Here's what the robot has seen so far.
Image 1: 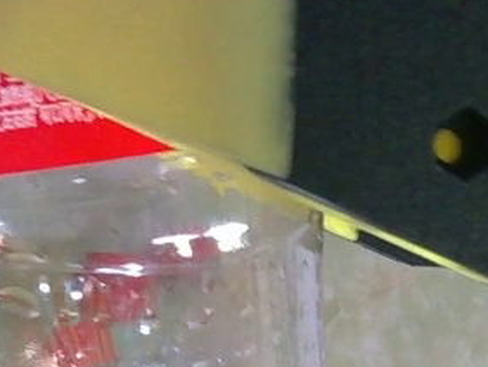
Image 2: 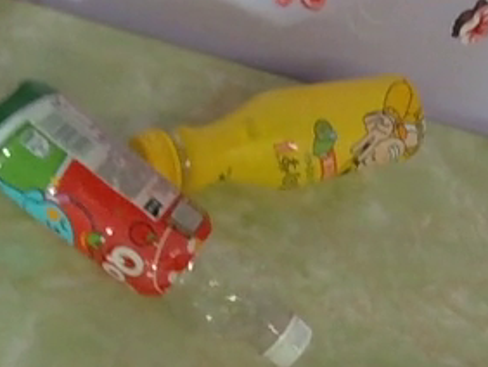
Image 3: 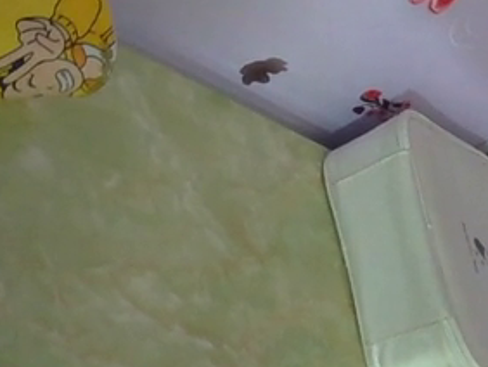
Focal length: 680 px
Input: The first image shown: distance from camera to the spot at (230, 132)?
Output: In camera coordinates, the spot at (230, 132) has a depth of 5.6cm.
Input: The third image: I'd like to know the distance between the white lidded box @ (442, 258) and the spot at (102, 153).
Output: The estimated distance from the spot at (102, 153) to the white lidded box @ (442, 258) is 28.2cm.
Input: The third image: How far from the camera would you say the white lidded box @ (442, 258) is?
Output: The distance between the lens and the white lidded box @ (442, 258) is 55.2cm.
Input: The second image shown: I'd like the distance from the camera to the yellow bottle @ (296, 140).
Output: The distance between the lens and the yellow bottle @ (296, 140) is 44.7cm.
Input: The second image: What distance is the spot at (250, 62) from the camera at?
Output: The distance between the lens and the spot at (250, 62) is 58.1cm.
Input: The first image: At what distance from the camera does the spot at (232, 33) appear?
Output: Measured from the camera, the spot at (232, 33) is 5.6cm away.
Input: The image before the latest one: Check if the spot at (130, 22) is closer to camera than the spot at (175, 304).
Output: no
